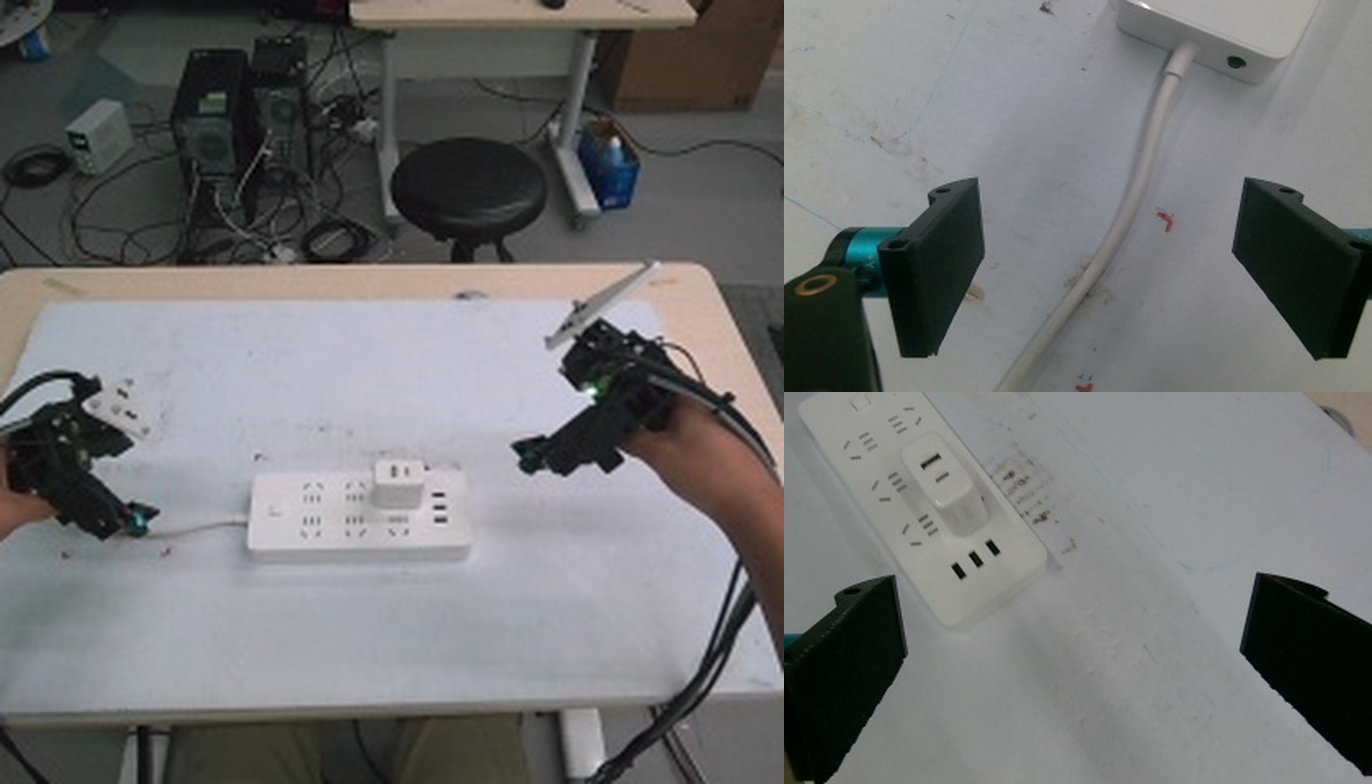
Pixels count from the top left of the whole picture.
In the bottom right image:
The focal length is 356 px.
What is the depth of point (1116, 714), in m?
0.24
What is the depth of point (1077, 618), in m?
0.26
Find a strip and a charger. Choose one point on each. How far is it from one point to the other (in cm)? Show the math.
Strip: at (928, 521), depth ~ 24.6 cm
Charger: at (943, 490), depth ~ 21.4 cm
Difference in the image plane ~ 2.3 cm
Depth difference = 24.6 - 21.4 = 3.2 cm
Distance = sqrt(difference in the image plane**2 + depth difference**2) = sqrt(2.3**2 + 3.2**2) = 3.9 cm
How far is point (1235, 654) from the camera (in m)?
0.25
